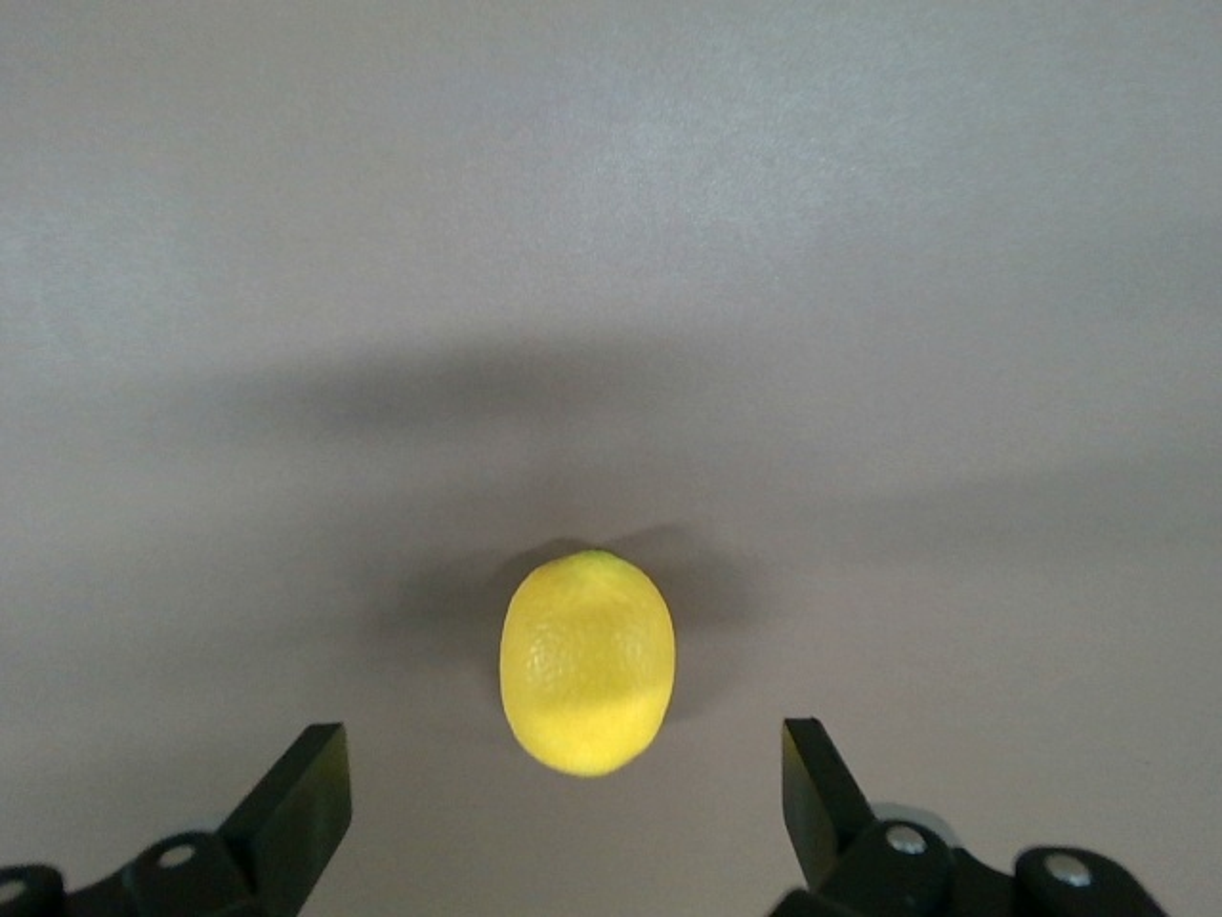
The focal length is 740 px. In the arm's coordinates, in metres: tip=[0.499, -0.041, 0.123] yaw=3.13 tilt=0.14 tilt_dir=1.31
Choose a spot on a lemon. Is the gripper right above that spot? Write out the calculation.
Lemon: at (587, 639)
Spot straight below the gripper: (591, 563)
Gap right in the picture ≈ -0.001 m
Gap up in the picture ≈ -0.019 m
Picture right, in the arm's axes = (cos(yaw), sin(yaw)) = (cos(3.13), sin(3.13)) = (-1.000, 0.012)
Picture up, in the arm's axes = (-sin(yaw), cos(yaw)) = (-0.012, -1.000)
Move = gap right · picture right + gap up · picture up = -0.001 · (-1.000, 0.012) + (-0.019) · (-0.012, -1.000) = (0.001, 0.019) m
Goal = tip + move = (0.499, -0.041) + (0.001, 0.019) = (0.500, -0.022) m
Length of the move = √(0.001² + 0.019²) = 0.019 m
Lined up (within 0.02 m)? 0.019 < 0.02, so yes
